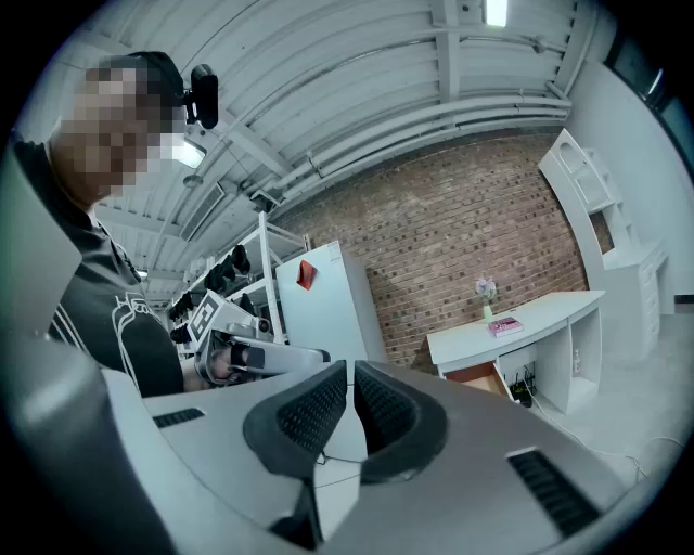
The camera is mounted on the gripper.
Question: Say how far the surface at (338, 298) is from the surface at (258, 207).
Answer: Around 1.85 meters

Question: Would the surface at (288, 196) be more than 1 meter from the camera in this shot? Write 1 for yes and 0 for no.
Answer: 1

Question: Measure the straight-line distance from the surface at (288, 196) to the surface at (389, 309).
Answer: Around 1.73 meters

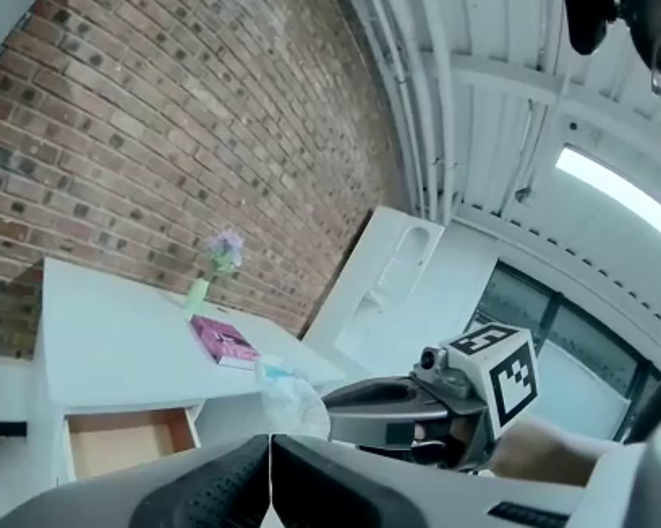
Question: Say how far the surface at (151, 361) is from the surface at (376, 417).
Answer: Around 0.46 meters

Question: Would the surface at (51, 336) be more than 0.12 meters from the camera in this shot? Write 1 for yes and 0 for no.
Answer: 1

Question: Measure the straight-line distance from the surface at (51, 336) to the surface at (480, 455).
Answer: Around 0.62 meters

